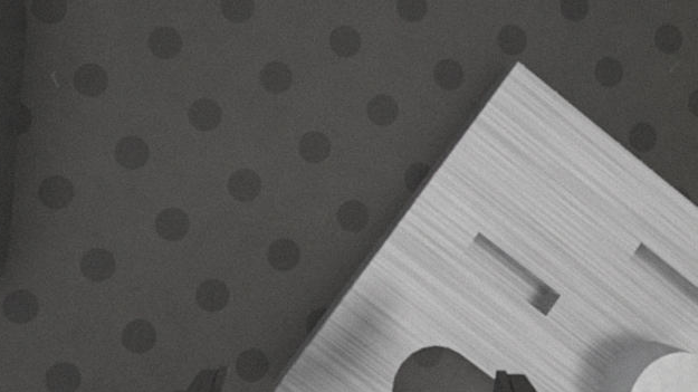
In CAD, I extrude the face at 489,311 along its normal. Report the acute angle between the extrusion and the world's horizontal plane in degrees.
Roughly 90 deg
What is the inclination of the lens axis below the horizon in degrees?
Roughly 82 deg
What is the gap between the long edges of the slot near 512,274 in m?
Roughly 0.010 m
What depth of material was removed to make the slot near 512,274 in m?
Roughly 0.010 m
